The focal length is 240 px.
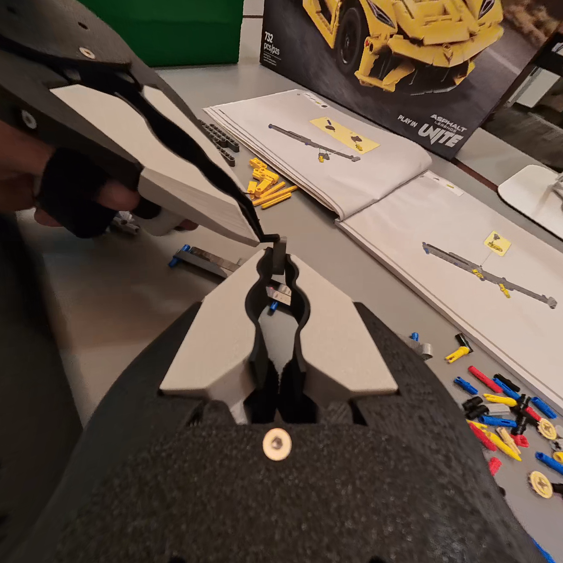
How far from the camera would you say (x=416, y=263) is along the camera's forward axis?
0.756 ft

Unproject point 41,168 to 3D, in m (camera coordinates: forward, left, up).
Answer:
(0.108, 0.110, 0.052)

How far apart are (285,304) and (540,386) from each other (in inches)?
8.08

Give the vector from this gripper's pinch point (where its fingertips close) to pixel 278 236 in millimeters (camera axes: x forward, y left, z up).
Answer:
(-12, 1, 12)

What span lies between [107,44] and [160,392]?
0.169 metres

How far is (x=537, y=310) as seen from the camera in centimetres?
22.2

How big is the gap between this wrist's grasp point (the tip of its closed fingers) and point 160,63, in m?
0.434

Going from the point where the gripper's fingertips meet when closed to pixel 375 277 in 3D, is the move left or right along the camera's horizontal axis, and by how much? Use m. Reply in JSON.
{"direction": "right", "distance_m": 0.088}

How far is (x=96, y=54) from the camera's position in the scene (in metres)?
0.111

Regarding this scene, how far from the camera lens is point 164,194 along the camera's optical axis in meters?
0.110

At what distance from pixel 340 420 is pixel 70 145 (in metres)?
0.135

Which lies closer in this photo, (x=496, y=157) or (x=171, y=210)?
(x=171, y=210)

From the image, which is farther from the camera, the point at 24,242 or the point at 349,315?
the point at 24,242

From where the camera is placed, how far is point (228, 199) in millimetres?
123

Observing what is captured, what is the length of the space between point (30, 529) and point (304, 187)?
0.288m

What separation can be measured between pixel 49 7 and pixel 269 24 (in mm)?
425

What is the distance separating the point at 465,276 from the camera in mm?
232

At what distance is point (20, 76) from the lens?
3.35 inches

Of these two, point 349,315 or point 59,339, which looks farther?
point 59,339

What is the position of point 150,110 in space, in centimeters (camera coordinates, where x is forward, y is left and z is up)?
(12.4, 6.8, 8.9)

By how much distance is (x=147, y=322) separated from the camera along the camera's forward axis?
0.166 meters

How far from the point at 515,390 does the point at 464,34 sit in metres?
0.385

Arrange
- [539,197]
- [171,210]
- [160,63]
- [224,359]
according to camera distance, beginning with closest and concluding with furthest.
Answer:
[224,359] → [171,210] → [539,197] → [160,63]

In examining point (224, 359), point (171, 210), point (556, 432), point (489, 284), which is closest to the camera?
point (224, 359)

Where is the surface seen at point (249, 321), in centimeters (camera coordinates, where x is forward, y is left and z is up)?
(8.6, 1.2, -1.5)

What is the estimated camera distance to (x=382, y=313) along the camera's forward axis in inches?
7.87

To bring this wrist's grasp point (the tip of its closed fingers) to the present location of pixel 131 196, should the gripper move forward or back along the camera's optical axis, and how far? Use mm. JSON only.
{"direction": "back", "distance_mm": 37}
